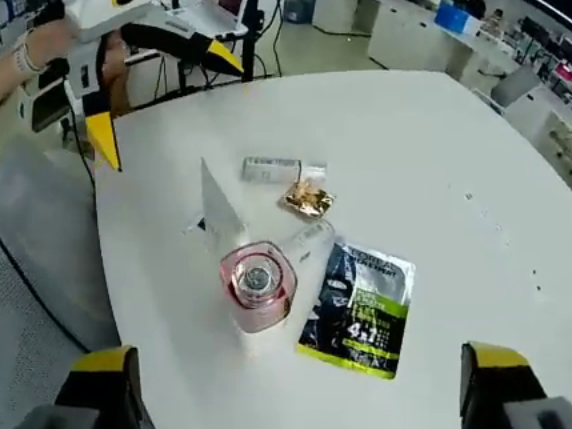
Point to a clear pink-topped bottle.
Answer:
(258, 284)

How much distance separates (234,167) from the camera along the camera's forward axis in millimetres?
424

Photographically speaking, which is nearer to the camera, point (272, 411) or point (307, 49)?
point (272, 411)

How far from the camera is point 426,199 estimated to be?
1.394ft

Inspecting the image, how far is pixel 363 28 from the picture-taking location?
9.905 feet

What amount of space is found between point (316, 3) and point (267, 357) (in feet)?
12.716

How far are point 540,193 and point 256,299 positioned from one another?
0.763 meters

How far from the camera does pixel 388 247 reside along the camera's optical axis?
36.1cm

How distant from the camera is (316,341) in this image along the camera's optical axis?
277mm

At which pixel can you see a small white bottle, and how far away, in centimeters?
[278, 168], 39.3 centimeters

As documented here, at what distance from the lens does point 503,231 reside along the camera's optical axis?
0.404m

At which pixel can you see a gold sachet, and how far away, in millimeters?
[307, 197], 398 millimeters

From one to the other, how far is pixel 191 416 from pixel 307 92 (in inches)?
24.48

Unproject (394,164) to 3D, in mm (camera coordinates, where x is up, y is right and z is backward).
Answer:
(90, 191, -469)

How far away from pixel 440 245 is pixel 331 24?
355.9cm

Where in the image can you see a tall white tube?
[222, 204]

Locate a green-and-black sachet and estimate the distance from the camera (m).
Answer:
[360,311], 0.298 m

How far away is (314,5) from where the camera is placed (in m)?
2.957

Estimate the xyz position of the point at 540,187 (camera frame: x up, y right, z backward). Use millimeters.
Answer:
(82, 679, -519)

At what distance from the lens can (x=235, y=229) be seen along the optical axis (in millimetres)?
151

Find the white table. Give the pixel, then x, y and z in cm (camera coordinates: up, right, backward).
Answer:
[478,197], at (3.5, 36.7, -44.8)

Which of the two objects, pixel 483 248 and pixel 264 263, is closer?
pixel 264 263

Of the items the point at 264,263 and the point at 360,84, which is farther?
the point at 360,84
